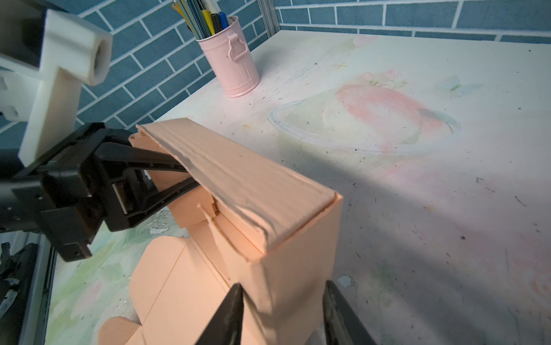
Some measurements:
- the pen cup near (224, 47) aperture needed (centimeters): 8.8
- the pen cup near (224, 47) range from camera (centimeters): 38.2
